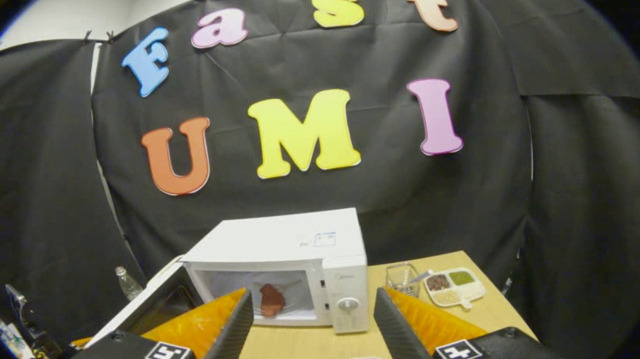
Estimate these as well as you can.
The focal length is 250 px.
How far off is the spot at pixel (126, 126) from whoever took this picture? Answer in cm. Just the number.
82.2
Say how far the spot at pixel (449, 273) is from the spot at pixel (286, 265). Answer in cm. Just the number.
49.9
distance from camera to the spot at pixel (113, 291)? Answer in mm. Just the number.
588
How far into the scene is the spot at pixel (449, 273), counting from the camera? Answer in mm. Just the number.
612
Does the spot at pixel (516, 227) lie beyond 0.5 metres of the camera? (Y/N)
Y.
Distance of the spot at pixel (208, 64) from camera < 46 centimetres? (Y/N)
N.
